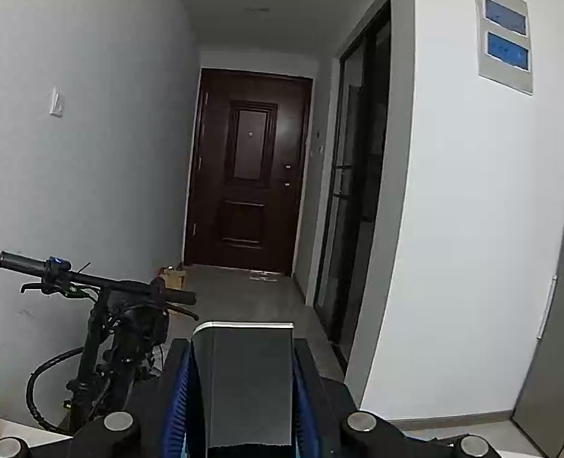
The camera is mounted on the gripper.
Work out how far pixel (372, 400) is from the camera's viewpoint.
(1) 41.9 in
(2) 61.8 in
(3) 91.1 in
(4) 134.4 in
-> (2)
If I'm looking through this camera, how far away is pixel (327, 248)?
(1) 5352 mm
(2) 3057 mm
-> (2)
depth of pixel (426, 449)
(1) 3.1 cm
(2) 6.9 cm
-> (2)
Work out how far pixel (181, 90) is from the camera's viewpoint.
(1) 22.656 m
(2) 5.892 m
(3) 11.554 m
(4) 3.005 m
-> (4)
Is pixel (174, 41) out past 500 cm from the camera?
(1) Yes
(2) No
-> (2)
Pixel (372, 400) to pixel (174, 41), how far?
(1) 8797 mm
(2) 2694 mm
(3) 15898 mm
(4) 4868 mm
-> (2)
